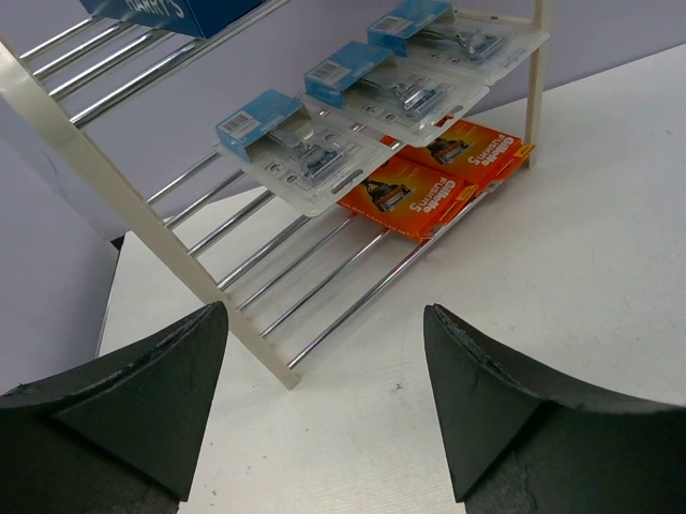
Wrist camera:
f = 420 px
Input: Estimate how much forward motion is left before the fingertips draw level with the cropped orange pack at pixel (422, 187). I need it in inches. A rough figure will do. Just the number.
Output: 13
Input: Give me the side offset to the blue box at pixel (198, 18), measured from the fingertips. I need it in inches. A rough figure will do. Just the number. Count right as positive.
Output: -3
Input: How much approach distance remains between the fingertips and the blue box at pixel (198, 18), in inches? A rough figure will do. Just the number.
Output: 6
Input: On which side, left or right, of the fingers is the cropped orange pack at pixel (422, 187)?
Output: right
